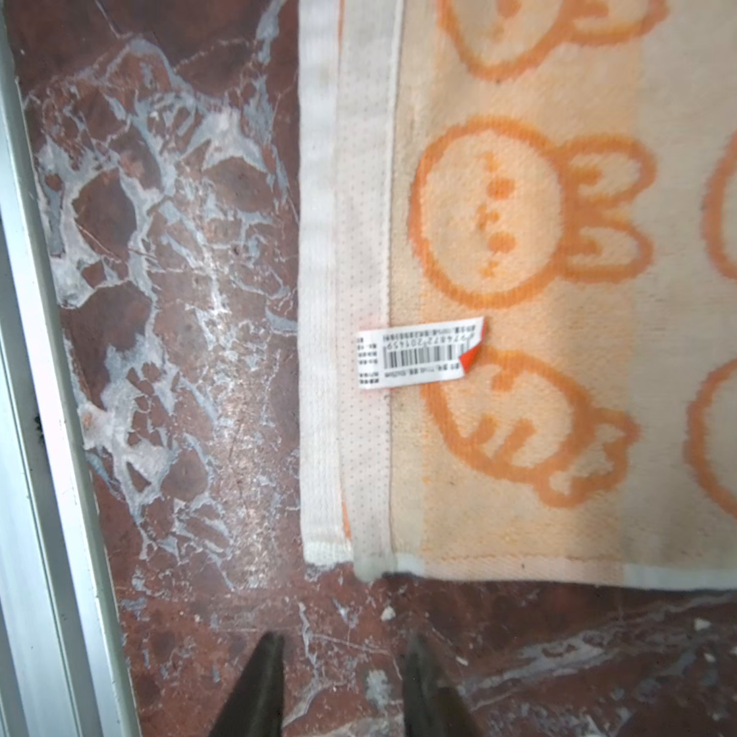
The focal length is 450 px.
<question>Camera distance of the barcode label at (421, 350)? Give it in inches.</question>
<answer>5.4 inches.</answer>
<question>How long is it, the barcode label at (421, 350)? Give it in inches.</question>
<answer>1.5 inches.</answer>
